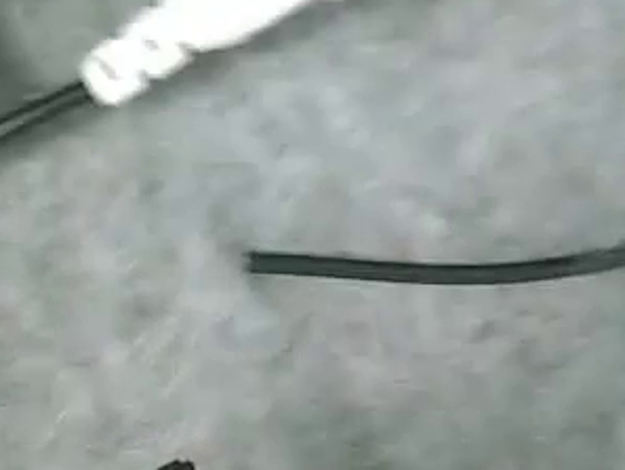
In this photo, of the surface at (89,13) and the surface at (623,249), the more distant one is the surface at (623,249).
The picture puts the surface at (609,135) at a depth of 16.7 centimeters.
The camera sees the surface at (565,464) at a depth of 18.2 centimeters.
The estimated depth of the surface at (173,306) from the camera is 16.2 centimeters.
